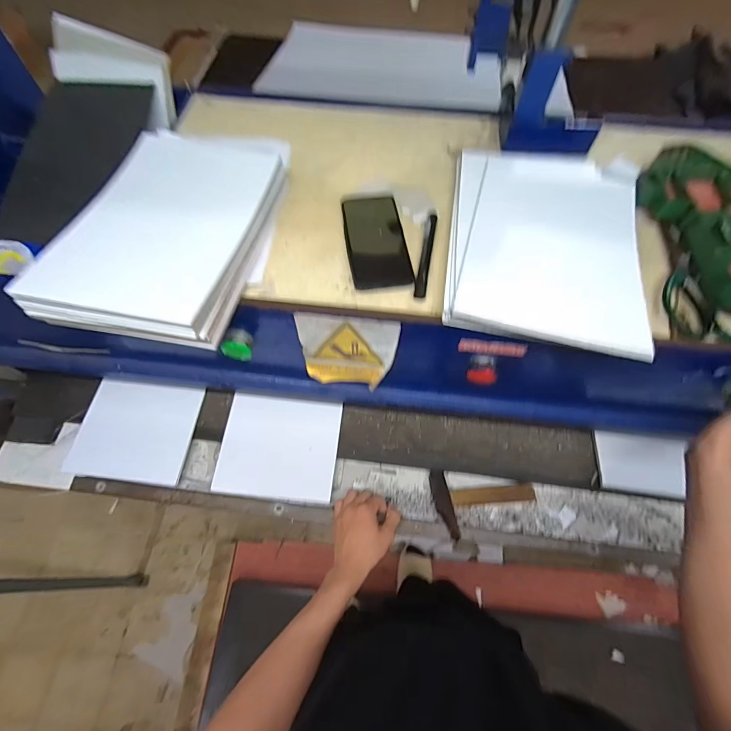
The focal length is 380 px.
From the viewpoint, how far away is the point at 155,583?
1.43m

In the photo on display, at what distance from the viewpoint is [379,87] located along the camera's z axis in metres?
1.39

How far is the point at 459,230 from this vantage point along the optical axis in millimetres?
490

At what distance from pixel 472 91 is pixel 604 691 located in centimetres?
192.9

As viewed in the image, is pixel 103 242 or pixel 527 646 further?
pixel 527 646

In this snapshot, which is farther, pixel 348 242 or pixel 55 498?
pixel 55 498

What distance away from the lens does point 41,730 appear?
3.930 feet

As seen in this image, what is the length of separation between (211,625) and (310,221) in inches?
53.66

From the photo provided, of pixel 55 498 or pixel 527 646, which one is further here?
pixel 55 498

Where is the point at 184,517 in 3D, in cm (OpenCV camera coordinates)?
(-72.8, 61.2, 153.4)

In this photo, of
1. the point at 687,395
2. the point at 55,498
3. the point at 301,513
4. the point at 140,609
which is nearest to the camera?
the point at 687,395

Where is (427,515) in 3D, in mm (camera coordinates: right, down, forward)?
(103, 251, 636)

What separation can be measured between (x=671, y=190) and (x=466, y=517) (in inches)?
21.95

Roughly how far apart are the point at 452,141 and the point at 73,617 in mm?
1859

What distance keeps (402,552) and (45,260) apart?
1.34 metres

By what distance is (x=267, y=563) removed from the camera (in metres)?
1.36

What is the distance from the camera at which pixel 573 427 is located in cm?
68.0

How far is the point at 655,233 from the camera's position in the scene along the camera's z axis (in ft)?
1.68

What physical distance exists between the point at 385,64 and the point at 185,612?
85.28 inches

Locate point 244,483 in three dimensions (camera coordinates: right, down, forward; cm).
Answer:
(-20.8, 20.2, 65.1)

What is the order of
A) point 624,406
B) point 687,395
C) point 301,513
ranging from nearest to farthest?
point 687,395 < point 624,406 < point 301,513

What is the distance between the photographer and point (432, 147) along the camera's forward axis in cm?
59.5

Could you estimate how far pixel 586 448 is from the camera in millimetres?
663
